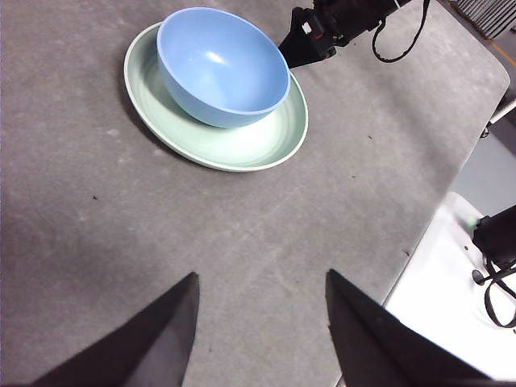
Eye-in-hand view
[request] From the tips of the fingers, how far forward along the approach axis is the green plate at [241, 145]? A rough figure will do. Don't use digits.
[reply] twenty-eight centimetres
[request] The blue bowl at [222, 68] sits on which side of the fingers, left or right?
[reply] left
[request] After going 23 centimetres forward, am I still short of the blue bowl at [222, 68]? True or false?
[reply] true
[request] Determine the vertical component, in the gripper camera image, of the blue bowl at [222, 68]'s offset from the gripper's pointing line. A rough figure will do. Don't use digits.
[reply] six centimetres up
